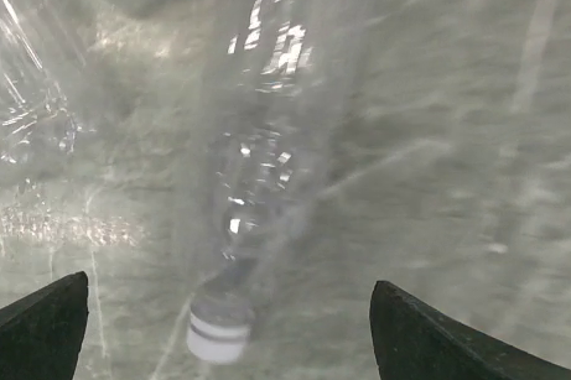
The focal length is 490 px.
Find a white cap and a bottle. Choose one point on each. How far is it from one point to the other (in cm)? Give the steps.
White cap: at (218, 344), depth ≈ 23.2 cm
Bottle: at (295, 9), depth ≈ 23.5 cm
Offset across the image ≈ 16.7 cm
Depth offset = 23.5 - 23.2 = 0.3 cm
Straight-line distance = √(offset across the image² + depth offset²) = √(16.7² + 0.3²) = 16.7 cm
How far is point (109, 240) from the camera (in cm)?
25.9
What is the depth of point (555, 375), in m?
0.078
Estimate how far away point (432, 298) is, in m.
0.287
